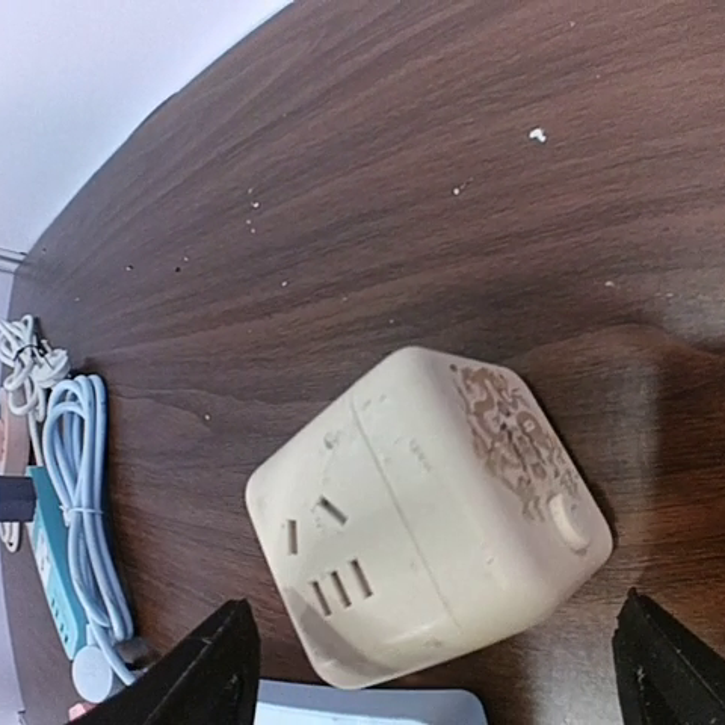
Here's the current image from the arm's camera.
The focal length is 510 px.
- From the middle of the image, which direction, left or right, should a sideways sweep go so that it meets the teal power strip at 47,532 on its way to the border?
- Left.
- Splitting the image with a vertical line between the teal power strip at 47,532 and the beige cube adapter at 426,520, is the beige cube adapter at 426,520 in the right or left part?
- Right.
